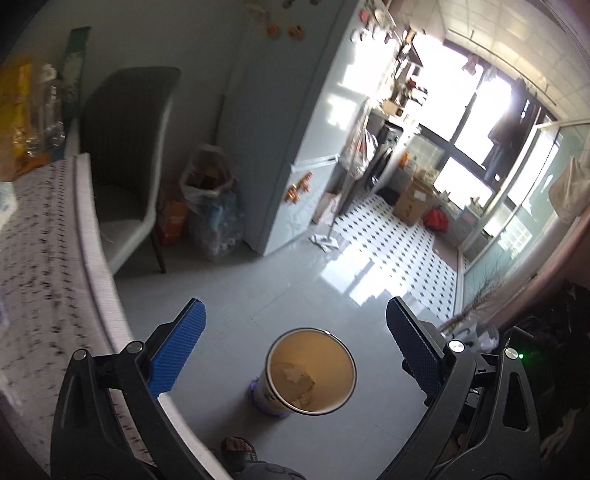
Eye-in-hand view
What's the z-distance of the spot at <213, 123> from the camera?
(a) 1025 mm
(b) 533 mm
Answer: a
The spot at <472, 320> to the spot at <320, 157>, how far?
(a) 3026 mm
(b) 1296 mm
(c) 4624 mm
(d) 1980 mm
Answer: b
how much farther is the spot at <320, 157> compared to the spot at <268, 93>
(a) 392 mm
(b) 681 mm
(c) 1184 mm
(d) 225 mm
Answer: d
